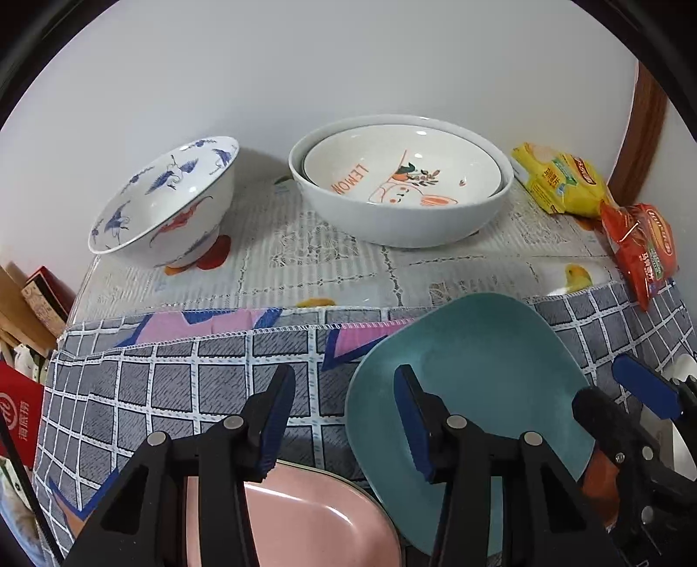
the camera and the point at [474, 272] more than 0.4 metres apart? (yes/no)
no
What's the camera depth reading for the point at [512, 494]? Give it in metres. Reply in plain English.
The point at [512, 494] has a depth from the camera of 0.050 metres.
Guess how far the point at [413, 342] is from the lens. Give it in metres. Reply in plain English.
The point at [413, 342] lies at roughly 0.151 metres from the camera.
